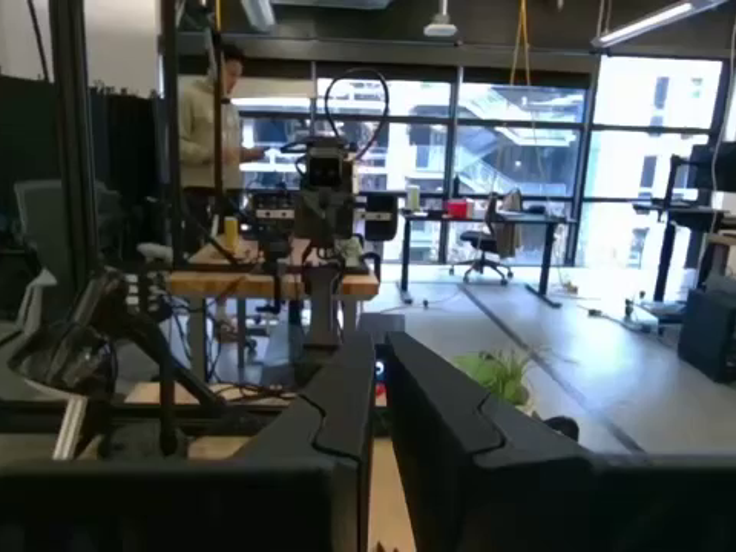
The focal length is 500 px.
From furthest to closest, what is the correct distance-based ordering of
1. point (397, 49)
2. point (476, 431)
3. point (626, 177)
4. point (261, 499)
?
point (626, 177) → point (397, 49) → point (476, 431) → point (261, 499)

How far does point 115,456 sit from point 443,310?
9.944 ft

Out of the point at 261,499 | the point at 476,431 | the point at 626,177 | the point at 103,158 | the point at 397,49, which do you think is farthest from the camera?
the point at 626,177

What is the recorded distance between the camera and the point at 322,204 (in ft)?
2.03

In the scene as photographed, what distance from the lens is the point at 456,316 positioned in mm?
3461

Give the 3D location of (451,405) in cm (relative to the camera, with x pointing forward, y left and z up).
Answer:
(7.2, -1.2, -1.9)

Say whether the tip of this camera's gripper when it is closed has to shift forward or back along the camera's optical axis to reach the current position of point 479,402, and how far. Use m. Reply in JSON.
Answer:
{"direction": "back", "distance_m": 0.037}

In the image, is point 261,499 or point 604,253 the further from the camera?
point 604,253

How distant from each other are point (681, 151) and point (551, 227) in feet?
4.16

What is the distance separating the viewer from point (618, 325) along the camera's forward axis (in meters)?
3.50

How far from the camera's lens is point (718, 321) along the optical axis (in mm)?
2770

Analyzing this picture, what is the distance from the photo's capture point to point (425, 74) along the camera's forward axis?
4.03 metres

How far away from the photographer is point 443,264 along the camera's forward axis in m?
4.28

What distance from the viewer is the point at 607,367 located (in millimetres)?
2839

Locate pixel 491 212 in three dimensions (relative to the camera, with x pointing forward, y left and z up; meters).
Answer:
(4.004, -0.968, 0.502)

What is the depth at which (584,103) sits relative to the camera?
414.3 cm

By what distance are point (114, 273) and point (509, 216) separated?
12.237 ft

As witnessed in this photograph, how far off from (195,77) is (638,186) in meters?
3.58

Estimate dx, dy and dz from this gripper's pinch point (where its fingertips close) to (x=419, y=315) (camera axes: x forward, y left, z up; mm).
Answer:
(3362, -343, -250)

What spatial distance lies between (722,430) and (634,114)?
281.8 cm

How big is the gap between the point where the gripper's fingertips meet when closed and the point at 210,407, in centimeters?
75.1

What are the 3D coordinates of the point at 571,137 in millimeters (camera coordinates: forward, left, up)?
(4199, -1670, 1144)

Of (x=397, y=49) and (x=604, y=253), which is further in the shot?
(x=604, y=253)

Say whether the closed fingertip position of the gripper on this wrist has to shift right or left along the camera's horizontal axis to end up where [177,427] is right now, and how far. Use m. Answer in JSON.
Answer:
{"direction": "left", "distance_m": 0.298}

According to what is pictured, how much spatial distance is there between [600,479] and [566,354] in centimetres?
319.1

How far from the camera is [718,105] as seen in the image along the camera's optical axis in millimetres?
4126
